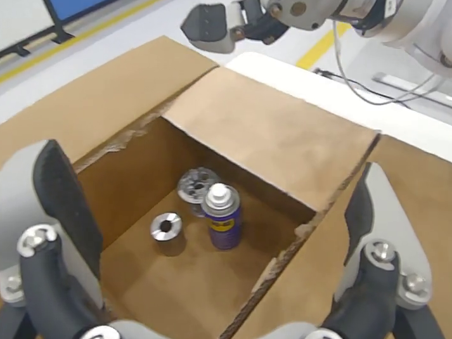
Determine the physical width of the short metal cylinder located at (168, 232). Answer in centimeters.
approx. 4 centimeters
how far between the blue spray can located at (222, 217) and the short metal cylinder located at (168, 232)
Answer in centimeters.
approx. 8 centimeters
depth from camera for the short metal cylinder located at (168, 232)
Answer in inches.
approx. 15 inches
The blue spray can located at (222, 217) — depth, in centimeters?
approx. 34 centimeters
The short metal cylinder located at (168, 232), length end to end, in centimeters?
approx. 6 centimeters
